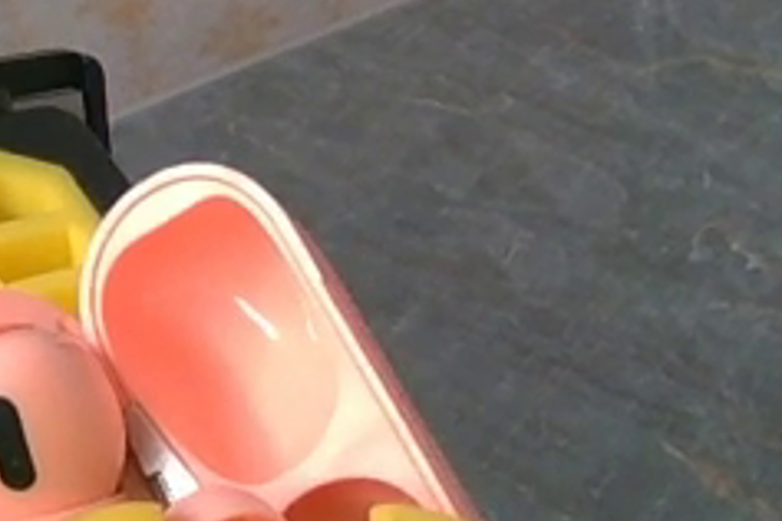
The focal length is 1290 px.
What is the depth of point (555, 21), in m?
0.782
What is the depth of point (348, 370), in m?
0.109
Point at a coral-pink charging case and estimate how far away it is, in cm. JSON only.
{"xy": [219, 314], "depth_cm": 11.8}
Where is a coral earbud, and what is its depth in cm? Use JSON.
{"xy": [28, 433], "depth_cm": 10.5}
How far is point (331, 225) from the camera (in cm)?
66.4
